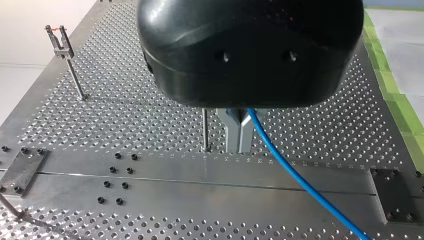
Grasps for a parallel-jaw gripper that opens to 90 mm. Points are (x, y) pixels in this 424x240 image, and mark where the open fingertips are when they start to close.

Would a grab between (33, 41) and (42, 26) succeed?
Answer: No

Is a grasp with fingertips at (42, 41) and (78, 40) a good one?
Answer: Yes

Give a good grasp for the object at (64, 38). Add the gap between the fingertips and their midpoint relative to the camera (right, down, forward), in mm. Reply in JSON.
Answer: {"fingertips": [[41, 43], [78, 39]], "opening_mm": 65, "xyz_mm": [-287, -162, 564]}

